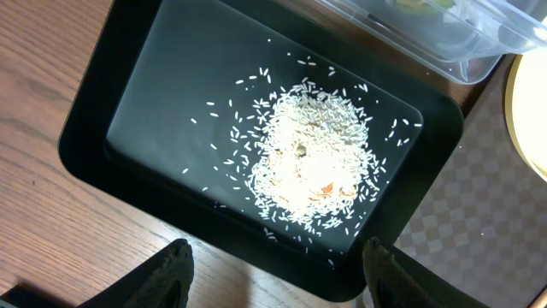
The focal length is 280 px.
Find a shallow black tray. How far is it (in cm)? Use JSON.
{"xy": [172, 103], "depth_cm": 24.4}
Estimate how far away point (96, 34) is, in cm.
24.0
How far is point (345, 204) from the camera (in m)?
0.255
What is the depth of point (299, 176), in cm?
24.8
